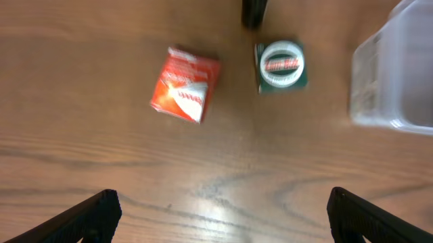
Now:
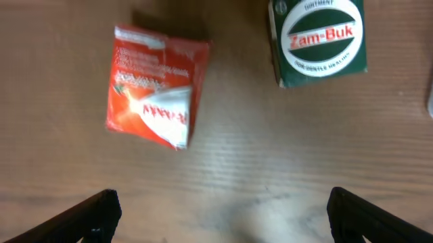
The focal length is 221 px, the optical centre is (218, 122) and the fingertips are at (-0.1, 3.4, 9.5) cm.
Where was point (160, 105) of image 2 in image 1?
[188, 92]
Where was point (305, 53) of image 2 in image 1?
[272, 72]
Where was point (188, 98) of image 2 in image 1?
[205, 90]
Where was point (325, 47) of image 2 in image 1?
[283, 70]
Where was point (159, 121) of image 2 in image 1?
[185, 102]
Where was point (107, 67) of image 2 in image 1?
[158, 70]
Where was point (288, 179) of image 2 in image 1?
[265, 160]
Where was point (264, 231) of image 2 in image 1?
[246, 202]
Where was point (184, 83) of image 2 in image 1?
[204, 80]
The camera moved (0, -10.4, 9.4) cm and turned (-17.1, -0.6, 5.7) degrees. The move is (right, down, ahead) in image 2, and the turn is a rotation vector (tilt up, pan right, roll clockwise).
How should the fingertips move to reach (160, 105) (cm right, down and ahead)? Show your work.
Same point in image 1: (188, 92)
Lens distortion: small
Without the rotation = (188, 92) rotated by (17.1, 0.6, -5.7) degrees = (181, 23)
Disparity in y = 23 - 105 = -82 px
Pixels from centre = 23 - 122 = -99 px
Depth = (focal length · move down - pixels from centre · move ahead) / disparity = (221 · (-10.4) - (-99) · 9.4) / (-82) = (-2298.4 - (-930.6)) / (-82) = -1367.8 / (-82) = 16.7 cm
Right of the camera = (x - centre x) · depth / focal length = (160 - 218) · 16.7 / 221 = -4.4 cm
Down from the camera = (y - centre y) · depth / focal length = (105 - 122) · 16.7 / 221 = -1.3 cm
From the fingertips = (right, down, depth) - fingertips = (-4.4, -1.3, 16.7) - (-0.1, 3.4, 9.5) = (-4.3, -4.7, 7.2) cm
Between the fingers? no
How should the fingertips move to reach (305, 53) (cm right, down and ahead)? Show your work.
Same point in image 1: (272, 72)
Lens distortion: small
Without the rotation = (272, 72) rotated by (17.1, 0.6, -5.7) degrees = (272, -11)
Disparity in y = -11 - 53 = -64 px
Pixels from centre = -11 - 122 = -133 px
Depth = (focal length · move down - pixels from centre · move ahead) / disparity = (221 · (-10.4) - (-133) · 9.4) / (-64) = (-2298.4 - (-1250.2)) / (-64) = -1048.2 / (-64) = 16.4 cm
Right of the camera ≈ 6.6 cm
Down from the camera ≈ -5.2 cm
From the fingertips = (right, down, depth) - fingertips = (6.6, -5.2, 16.4) - (-0.1, 3.4, 9.5) = (6.7, -8.6, 6.9) cm
Between the fingers? no
